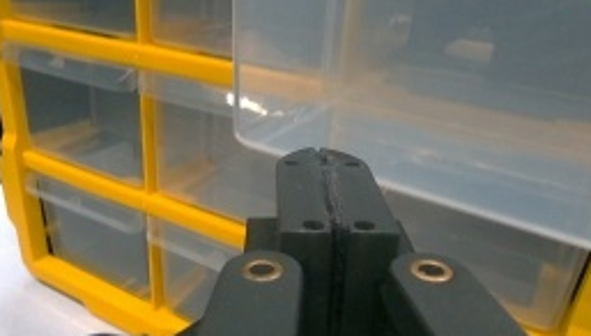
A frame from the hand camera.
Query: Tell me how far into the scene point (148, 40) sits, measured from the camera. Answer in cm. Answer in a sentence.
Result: Point (148, 40) is at a depth of 27.9 cm.
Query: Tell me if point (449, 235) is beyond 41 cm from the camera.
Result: No
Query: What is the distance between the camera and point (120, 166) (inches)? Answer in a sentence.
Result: In camera coordinates, point (120, 166) has a depth of 12.8 in.
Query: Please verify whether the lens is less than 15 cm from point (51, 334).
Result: No
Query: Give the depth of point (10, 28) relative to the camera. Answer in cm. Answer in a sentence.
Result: The distance between the lens and point (10, 28) is 32.2 cm.
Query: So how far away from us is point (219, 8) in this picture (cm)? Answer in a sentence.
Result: Looking through the camera, point (219, 8) is about 25.5 cm away.
